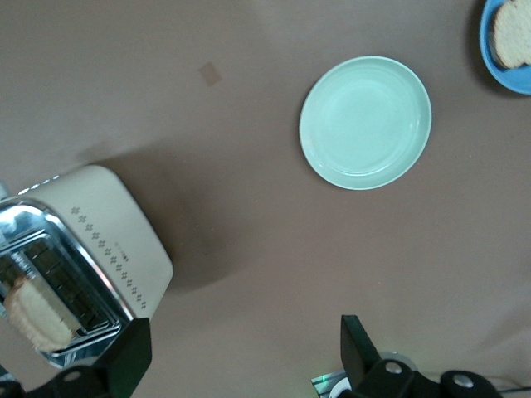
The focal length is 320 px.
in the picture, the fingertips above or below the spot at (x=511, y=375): above
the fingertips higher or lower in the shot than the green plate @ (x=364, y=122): lower
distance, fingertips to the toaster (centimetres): 31.9
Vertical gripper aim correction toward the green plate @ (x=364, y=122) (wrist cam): up
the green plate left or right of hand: right
